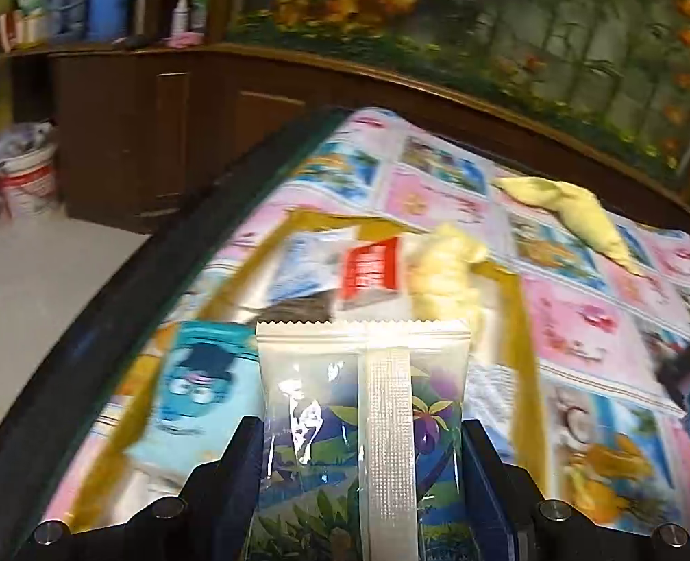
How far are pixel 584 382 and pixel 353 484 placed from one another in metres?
0.273

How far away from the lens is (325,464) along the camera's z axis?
0.332 feet

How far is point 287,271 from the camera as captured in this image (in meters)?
0.270

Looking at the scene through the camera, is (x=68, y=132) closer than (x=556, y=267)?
No

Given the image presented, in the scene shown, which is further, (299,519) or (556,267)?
(556,267)

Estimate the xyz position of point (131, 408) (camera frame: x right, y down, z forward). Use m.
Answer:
(-0.093, 0.053, 0.160)

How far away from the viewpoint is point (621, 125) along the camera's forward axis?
47.04 inches

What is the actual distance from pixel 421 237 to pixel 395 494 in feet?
0.726

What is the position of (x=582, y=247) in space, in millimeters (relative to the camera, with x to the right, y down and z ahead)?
(311, -50, 495)

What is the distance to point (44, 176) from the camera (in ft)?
4.507

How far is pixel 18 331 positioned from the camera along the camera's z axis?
1.031 m

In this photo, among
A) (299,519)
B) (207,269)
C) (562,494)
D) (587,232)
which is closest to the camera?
(299,519)

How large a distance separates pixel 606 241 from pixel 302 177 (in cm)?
38.9

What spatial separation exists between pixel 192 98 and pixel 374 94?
0.616 meters

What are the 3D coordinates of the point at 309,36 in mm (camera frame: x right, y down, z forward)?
(-119, -792, 1205)

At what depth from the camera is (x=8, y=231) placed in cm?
136.7

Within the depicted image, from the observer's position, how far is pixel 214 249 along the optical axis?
32.3cm

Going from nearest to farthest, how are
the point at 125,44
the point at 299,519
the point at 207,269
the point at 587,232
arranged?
the point at 299,519
the point at 207,269
the point at 587,232
the point at 125,44

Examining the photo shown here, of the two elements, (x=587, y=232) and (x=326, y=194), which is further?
(x=587, y=232)

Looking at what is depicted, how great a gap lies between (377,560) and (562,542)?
0.048m

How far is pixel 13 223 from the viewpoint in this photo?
1.408 meters

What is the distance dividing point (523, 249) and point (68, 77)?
1.557 m

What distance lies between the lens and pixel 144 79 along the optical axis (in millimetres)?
1174
